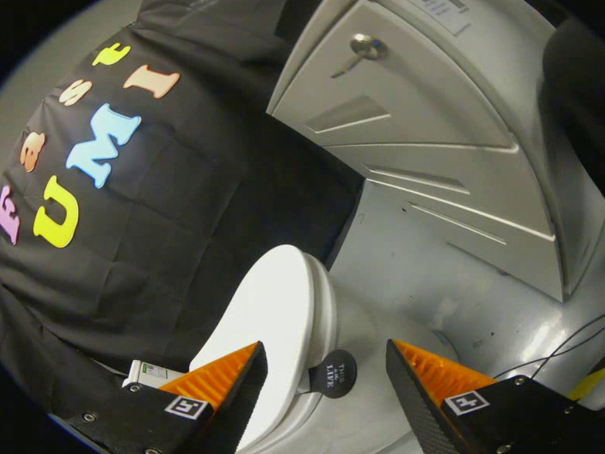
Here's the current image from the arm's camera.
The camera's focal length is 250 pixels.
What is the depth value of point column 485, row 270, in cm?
About 51 cm from the camera.
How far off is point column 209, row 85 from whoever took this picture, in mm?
About 947 mm from the camera.
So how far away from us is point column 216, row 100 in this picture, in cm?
I'd estimate 97 cm.
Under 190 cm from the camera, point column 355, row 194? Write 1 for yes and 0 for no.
1
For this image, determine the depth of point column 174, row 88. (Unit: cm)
The depth is 89 cm.
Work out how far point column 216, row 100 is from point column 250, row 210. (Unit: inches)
Looks like 24 in.
